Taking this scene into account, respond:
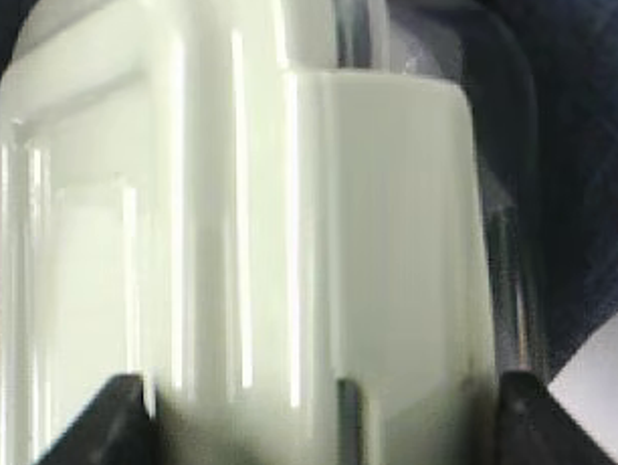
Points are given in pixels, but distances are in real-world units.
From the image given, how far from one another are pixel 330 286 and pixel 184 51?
0.031 metres

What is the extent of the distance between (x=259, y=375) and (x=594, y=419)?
27.6 centimetres

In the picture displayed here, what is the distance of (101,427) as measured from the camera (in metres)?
0.101

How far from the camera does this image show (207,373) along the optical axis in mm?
102

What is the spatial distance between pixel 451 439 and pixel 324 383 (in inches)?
0.68

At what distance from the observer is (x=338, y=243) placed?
0.095 m

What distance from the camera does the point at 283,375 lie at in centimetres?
9.6

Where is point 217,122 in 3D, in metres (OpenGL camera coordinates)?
(-0.010, 0.012, -0.104)

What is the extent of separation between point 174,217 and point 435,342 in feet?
0.100

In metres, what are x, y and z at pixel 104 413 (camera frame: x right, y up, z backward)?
(-0.021, -0.019, -0.104)

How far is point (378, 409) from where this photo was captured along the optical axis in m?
0.096

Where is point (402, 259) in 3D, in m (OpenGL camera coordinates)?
(0.009, -0.003, -0.099)

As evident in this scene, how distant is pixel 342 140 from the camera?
9.5 centimetres

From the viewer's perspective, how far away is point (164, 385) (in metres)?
0.108

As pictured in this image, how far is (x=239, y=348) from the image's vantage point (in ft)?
0.330

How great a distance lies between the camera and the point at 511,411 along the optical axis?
10.4cm

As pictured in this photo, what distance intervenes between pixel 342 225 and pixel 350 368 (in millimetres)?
14
